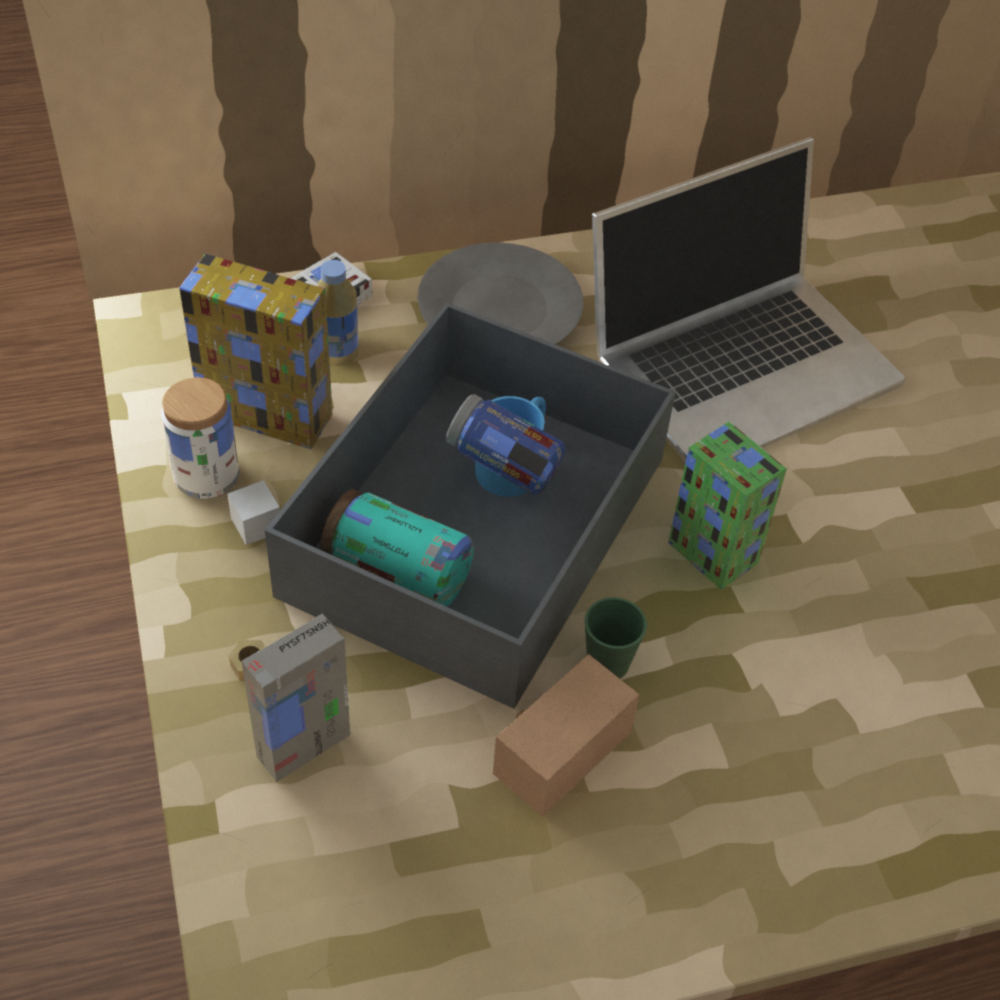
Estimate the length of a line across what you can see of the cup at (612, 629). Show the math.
Physical size ≈ 7.3 cm
Edges: (598, 660), (626, 600)
Apparent size = √((626 - 598)² + (660 - 600)²) = 66 px
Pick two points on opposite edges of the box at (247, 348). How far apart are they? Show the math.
Physical size ≈ 17.0 cm
Edges: (186, 330), (329, 372)
Apparent size = √((329 - 186)² + (372 - 330)²) = 149 px
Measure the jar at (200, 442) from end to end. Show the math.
Physical size ≈ 14.4 cm
Edges: (191, 378), (208, 497)
Apparent size = √((208 - 191)² + (497 - 378)²) = 120 px
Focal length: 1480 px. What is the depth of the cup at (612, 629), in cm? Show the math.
Depth = focal length × physical size / apparent size = 1480 × 7.3 / 66 = 163.7 cm
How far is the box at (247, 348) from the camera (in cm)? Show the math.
Depth = focal length × physical size / apparent size = 1480 × 17.0 / 149 = 168.9 cm
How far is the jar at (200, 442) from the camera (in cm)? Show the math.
Depth = focal length × physical size / apparent size = 1480 × 14.4 / 120 = 177.6 cm
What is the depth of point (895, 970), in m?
2.069
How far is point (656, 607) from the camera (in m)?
1.657
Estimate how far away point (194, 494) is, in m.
1.714
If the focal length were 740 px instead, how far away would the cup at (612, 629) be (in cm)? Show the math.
Depth = focal length × physical size / apparent size = 740 × 7.3 / 66 = 81.8 cm
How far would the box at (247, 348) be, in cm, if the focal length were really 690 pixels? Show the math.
Depth = focal length × physical size / apparent size = 690 × 17.0 / 149 = 78.7 cm
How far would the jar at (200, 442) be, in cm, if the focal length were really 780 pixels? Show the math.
Depth = focal length × physical size / apparent size = 780 × 14.4 / 120 = 93.6 cm
